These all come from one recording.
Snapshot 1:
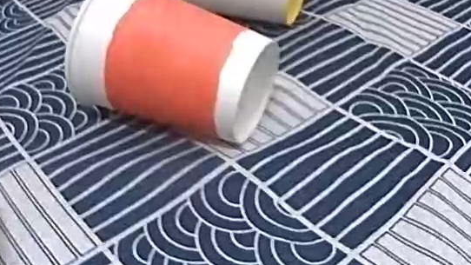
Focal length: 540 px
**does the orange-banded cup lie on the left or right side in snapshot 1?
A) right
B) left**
B

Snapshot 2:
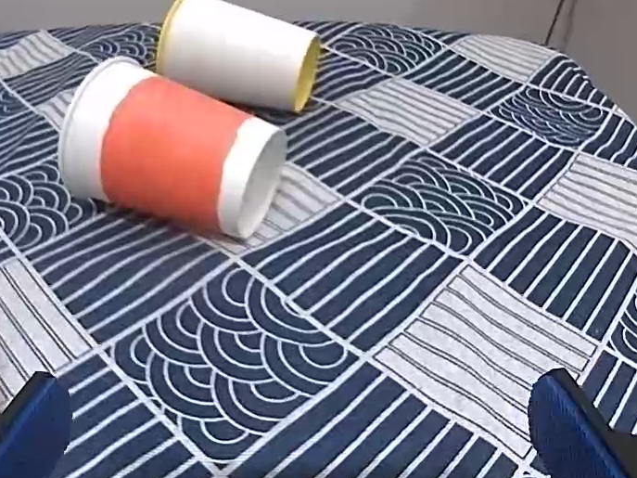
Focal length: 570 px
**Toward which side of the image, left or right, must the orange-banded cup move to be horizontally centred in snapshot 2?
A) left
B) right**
B

